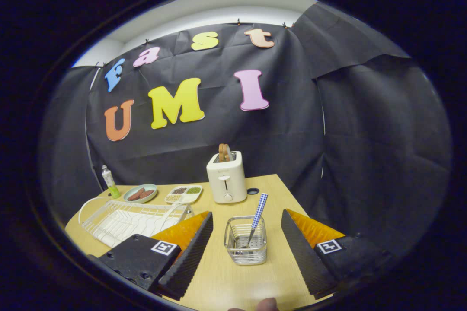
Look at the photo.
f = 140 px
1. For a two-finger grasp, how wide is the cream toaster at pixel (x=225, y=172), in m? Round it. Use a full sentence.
The true width of the cream toaster at pixel (x=225, y=172) is 0.12 metres.
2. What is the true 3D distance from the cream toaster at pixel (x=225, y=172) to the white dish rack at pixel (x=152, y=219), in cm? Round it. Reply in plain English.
Straight-line distance, the cream toaster at pixel (x=225, y=172) to the white dish rack at pixel (x=152, y=219): 33 centimetres.
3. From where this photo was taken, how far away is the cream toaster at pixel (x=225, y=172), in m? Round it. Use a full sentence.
In camera coordinates, the cream toaster at pixel (x=225, y=172) has a depth of 0.45 metres.
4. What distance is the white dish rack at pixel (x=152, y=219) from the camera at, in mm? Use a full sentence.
The range from the camera to the white dish rack at pixel (x=152, y=219) is 343 millimetres.
